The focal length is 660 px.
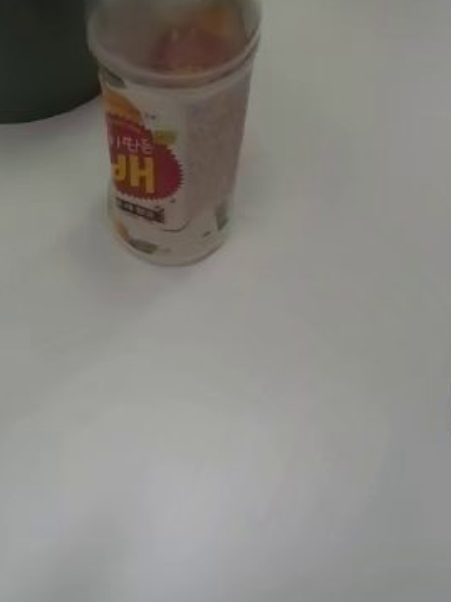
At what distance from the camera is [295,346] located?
34.7cm

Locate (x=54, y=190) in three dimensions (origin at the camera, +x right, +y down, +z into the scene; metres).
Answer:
(-0.100, -0.065, 0.380)

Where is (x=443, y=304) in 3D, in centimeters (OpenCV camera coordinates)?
(11.8, 0.1, 36.1)

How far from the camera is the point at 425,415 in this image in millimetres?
336

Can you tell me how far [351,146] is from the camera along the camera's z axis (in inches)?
15.80

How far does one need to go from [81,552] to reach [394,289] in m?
0.204

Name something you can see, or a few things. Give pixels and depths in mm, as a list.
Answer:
- bottle (171,57): 225 mm

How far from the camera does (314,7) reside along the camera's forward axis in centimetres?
45.3

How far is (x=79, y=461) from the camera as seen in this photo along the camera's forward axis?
12.55 inches

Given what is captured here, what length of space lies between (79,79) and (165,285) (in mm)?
140

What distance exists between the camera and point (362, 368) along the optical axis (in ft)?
1.128

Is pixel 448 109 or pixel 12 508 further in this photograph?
pixel 448 109

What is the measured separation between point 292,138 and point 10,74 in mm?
171

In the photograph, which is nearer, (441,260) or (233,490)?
(233,490)

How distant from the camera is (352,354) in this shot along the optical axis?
0.346 meters

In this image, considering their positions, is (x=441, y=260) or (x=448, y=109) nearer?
(x=441, y=260)

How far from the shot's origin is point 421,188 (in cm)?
39.1

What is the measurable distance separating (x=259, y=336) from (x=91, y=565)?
0.132m
